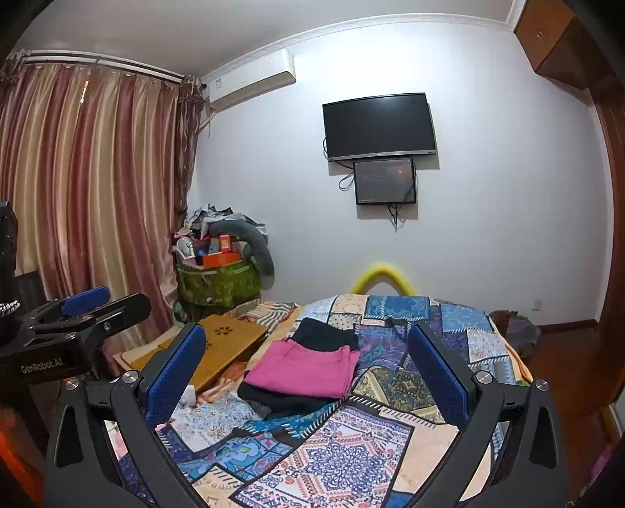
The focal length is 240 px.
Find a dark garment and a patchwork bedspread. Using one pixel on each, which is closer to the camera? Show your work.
Dark garment: at (317, 335), depth ≈ 68.6 cm
Patchwork bedspread: at (367, 450), depth ≈ 31.5 cm
Comparison: 31.5 < 68.6
Closer to the camera: patchwork bedspread
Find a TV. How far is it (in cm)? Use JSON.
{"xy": [383, 126], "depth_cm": 135.0}
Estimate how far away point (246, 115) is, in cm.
181.3
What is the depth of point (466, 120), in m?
1.15
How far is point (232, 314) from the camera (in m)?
1.26
